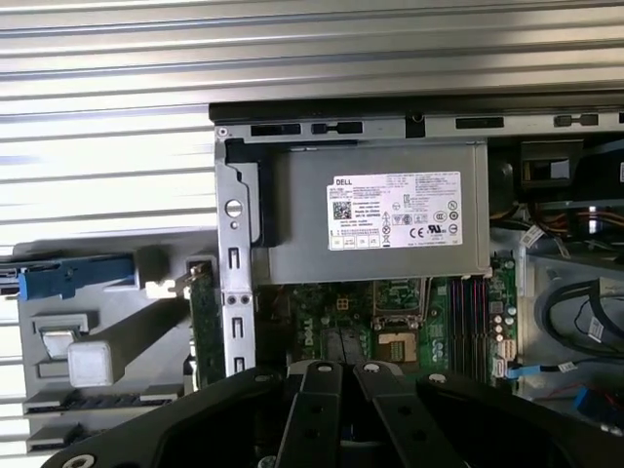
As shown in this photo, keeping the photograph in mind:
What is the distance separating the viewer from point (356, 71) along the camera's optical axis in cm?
37.1

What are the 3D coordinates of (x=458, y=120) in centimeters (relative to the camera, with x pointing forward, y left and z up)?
(21.1, -8.0, 6.5)

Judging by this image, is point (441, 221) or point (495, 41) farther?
point (495, 41)

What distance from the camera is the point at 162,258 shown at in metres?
0.374

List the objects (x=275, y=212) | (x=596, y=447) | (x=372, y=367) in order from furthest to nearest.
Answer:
(x=275, y=212), (x=372, y=367), (x=596, y=447)

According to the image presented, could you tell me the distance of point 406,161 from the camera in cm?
22.2

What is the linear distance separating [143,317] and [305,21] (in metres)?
0.308

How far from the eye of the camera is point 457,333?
0.367 metres

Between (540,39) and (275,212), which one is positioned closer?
(275,212)

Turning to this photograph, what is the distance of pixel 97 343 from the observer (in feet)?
0.780

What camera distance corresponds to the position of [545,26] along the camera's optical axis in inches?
14.53

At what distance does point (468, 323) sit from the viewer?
0.366 m

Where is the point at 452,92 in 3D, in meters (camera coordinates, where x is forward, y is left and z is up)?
(0.372, -0.136, 0.142)

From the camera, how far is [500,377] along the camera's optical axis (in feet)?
1.219

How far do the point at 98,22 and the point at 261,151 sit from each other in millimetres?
289

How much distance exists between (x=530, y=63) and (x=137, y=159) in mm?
394

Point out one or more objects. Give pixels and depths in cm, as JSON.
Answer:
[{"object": "ram", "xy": [202, 318], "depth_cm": 31.3}]

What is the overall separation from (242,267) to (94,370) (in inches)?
4.83
